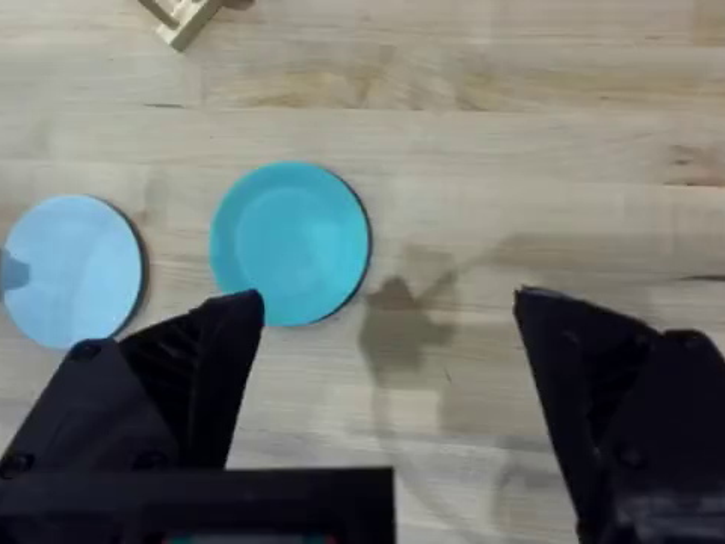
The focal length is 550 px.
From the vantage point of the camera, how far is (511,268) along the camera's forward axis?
1.197ft

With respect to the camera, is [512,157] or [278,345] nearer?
[512,157]

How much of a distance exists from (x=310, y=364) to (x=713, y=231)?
10.98 inches

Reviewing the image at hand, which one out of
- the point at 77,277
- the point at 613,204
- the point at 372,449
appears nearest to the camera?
the point at 613,204

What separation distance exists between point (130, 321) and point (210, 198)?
0.357ft

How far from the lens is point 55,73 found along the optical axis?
1.422ft

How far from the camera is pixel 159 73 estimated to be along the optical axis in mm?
417

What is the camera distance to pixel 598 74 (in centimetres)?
35.7

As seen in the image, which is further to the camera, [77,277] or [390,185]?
[77,277]

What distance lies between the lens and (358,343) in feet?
1.258

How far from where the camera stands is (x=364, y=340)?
38.3cm

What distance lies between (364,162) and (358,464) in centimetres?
20.9

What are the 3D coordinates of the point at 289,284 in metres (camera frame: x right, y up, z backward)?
(-0.051, -0.009, -0.387)

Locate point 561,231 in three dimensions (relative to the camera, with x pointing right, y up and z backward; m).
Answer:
(0.131, 0.026, -0.359)

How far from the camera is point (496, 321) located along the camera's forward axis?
366 millimetres

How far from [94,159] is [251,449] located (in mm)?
246

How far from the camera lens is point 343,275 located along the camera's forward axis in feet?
1.242

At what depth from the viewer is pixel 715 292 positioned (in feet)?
1.117

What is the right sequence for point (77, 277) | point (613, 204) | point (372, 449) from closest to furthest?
point (613, 204)
point (372, 449)
point (77, 277)

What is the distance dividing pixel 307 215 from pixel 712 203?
0.265m

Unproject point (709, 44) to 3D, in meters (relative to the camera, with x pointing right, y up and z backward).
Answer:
(0.223, 0.147, -0.344)

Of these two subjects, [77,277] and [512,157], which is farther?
[77,277]

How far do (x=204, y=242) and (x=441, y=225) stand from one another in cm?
17.2
